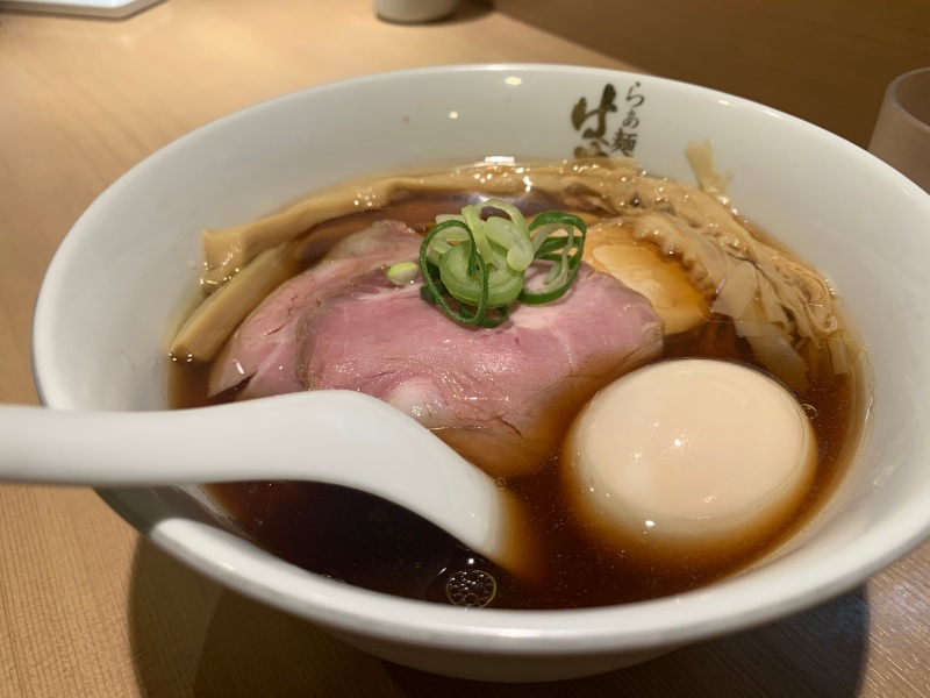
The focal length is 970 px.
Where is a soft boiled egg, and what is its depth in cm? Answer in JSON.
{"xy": [691, 457], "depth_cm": 19.0}
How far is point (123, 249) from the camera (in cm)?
20.2
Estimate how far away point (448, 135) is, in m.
0.27
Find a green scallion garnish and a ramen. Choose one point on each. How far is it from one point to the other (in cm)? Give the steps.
Green scallion garnish: pixel (498, 261), depth ≈ 21.9 cm
Ramen: pixel (510, 368), depth ≈ 21.0 cm
Offset across the image ≈ 2.4 cm
Depth offset = 21.9 - 21.0 = 0.9 cm
Distance = √(offset across the image² + depth offset²) = √(2.4² + 0.9²) = 2.6 cm
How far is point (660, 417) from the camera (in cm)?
19.8
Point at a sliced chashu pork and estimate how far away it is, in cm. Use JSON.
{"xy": [441, 353], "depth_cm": 21.0}
